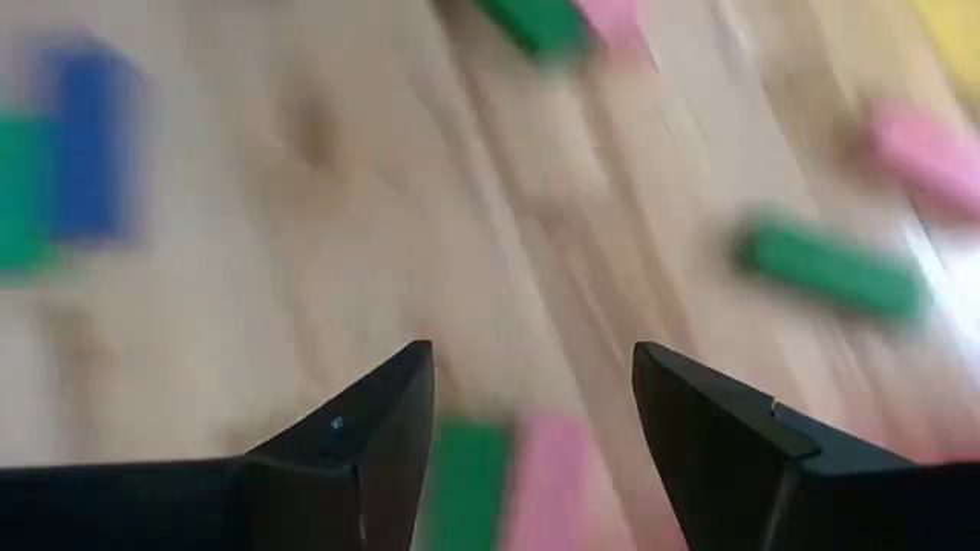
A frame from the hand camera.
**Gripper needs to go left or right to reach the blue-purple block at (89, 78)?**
Left, as far as I can tell.

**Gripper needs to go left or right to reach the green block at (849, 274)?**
Right, as far as I can tell.

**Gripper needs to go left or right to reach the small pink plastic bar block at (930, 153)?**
Right, as far as I can tell.

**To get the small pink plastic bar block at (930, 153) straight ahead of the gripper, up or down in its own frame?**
It's up in the gripper's frame.

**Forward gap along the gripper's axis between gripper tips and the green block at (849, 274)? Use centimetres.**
Around 8.9 centimetres forward.

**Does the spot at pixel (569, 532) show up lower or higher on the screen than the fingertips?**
In the image, the spot at pixel (569, 532) appears lower than the fingertips.

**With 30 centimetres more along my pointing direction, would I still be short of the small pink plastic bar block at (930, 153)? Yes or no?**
no

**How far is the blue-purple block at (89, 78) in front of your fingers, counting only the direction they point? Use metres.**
Approx. 0.101 metres.

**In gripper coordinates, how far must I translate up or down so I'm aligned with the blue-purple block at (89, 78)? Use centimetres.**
It's 6.0 centimetres up in the gripper's frame.

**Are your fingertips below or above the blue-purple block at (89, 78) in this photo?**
The fingertips appear below the blue-purple block at (89, 78) in the photo.

